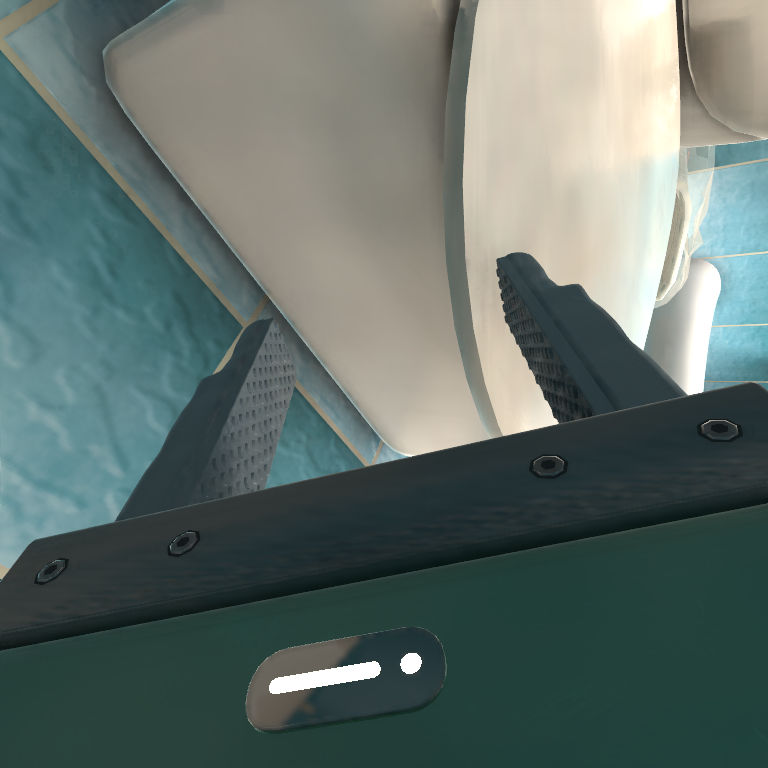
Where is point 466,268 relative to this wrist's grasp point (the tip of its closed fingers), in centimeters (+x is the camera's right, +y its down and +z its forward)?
(2.7, -1.9, 0.5)

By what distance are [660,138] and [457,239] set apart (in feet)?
1.160

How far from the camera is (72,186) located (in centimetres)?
28.1

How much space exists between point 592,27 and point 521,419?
20.9 cm

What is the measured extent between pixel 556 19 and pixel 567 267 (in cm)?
10.8

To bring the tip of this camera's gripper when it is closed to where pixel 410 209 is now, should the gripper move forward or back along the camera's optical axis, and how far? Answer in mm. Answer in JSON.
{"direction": "forward", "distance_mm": 85}

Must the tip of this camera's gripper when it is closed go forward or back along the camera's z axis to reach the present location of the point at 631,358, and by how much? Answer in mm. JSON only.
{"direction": "back", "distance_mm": 82}

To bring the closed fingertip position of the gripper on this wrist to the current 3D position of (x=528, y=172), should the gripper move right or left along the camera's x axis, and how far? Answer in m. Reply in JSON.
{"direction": "right", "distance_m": 0.057}

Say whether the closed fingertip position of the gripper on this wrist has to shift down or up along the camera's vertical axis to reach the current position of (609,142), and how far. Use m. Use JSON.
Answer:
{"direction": "up", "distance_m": 0.121}

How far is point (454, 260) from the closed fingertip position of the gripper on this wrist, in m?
0.033

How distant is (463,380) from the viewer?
373mm

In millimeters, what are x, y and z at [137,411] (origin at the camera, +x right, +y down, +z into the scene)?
(-144, 16, 313)

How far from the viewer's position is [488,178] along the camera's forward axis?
7.56 inches

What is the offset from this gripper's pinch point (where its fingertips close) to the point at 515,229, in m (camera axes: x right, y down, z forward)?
(0.050, -0.040, 0.030)

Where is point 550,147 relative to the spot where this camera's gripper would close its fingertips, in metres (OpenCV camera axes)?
(0.072, -0.084, 0.055)

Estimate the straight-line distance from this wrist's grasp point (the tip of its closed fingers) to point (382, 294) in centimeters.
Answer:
14.9

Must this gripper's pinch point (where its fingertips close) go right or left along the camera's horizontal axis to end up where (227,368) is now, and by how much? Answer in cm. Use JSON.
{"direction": "left", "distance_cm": 4.7}

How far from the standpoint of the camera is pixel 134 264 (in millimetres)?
310

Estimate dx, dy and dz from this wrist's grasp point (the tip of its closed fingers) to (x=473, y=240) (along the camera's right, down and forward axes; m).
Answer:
(0.029, -0.028, 0.004)

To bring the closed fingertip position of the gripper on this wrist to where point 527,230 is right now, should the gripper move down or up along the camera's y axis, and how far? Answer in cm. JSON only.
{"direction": "up", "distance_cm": 4.2}
